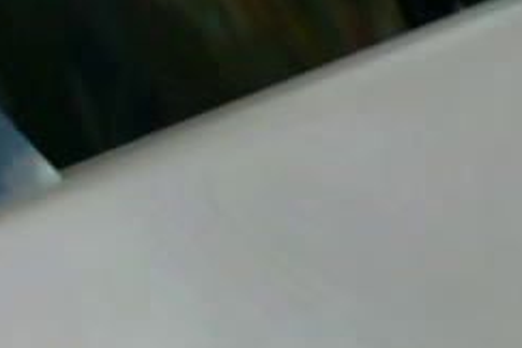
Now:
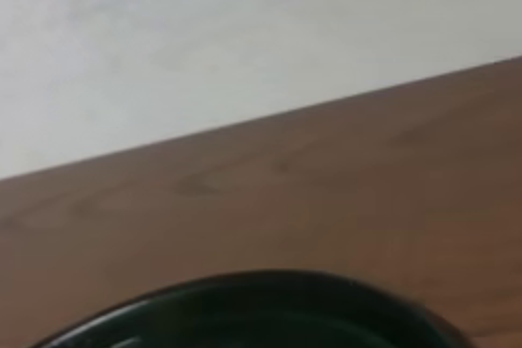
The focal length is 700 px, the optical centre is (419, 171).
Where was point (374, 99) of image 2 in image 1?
out of view
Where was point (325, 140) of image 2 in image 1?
out of view
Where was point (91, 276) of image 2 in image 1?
out of view
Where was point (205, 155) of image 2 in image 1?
out of view
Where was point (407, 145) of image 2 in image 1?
out of view
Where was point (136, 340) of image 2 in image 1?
out of view
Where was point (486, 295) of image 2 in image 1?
out of view
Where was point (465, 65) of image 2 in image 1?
out of view
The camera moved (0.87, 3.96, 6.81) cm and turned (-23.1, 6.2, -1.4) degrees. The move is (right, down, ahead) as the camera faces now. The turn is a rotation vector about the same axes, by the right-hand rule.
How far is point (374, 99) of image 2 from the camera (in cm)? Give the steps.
Same point in image 1: out of view, so can't triangulate
Depth by eye ≈ 61.3 cm
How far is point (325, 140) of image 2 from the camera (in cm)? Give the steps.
Same point in image 1: out of view, so can't triangulate
Depth by eye ≈ 57.5 cm
